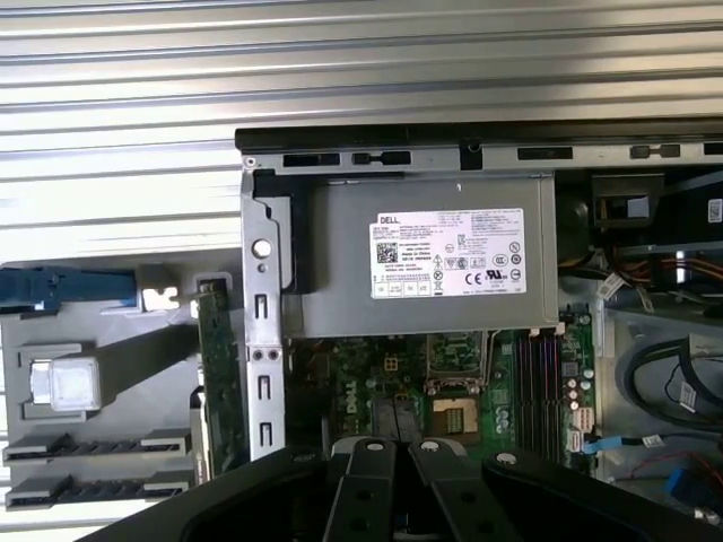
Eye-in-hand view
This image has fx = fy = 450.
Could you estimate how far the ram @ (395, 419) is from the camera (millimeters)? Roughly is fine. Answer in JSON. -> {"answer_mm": 146}
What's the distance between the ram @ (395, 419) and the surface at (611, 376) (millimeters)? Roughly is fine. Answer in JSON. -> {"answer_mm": 313}
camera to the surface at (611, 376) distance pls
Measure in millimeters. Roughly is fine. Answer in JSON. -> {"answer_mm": 381}
